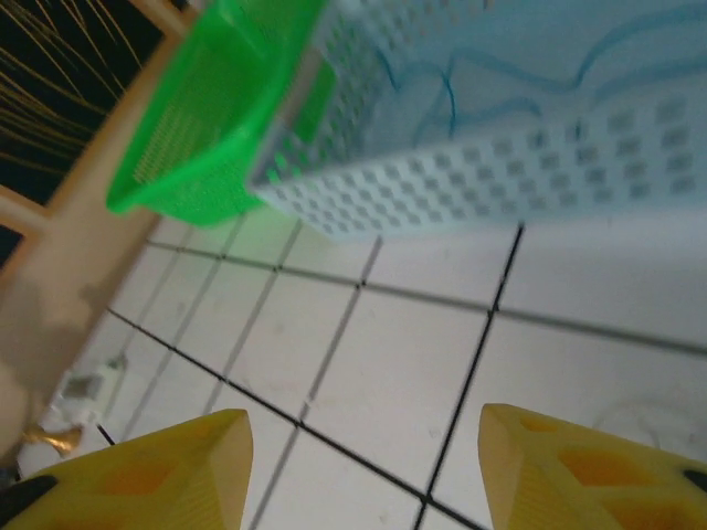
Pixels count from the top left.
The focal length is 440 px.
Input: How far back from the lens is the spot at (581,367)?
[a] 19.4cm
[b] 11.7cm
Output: [a] 19.4cm
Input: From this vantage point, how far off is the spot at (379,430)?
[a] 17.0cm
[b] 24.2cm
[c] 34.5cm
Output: [b] 24.2cm
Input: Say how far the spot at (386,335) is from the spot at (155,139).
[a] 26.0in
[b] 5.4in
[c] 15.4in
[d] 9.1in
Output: [c] 15.4in
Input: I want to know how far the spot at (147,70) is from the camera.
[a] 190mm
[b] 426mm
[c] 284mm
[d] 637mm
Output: [d] 637mm
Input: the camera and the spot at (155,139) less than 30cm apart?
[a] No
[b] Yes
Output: [a] No
